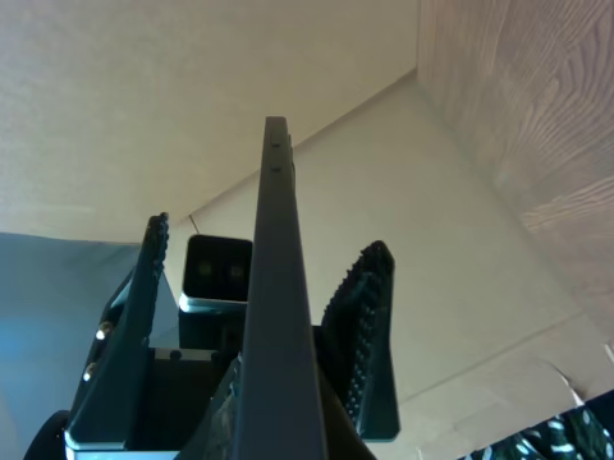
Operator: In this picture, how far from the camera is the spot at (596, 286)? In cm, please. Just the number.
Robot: 69.8
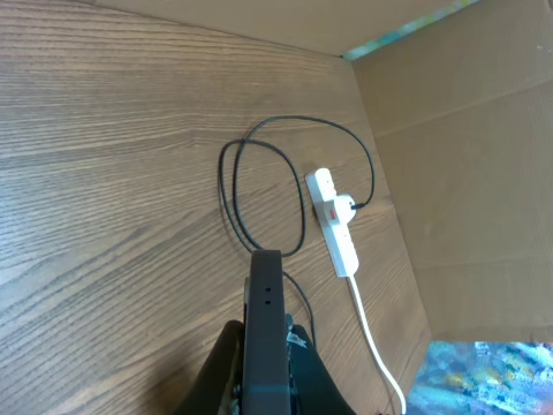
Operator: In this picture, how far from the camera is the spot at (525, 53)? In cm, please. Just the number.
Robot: 79.8
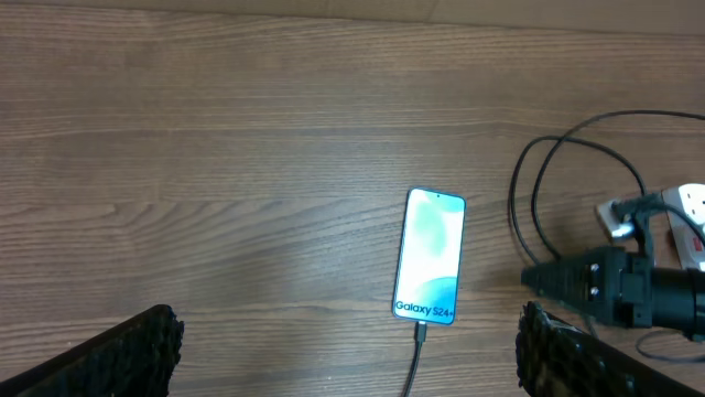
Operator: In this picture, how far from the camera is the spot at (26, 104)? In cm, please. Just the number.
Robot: 41.2
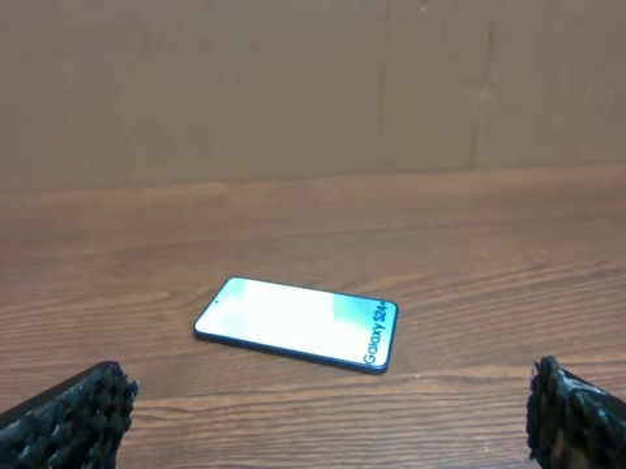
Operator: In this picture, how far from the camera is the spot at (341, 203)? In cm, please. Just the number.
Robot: 54.7
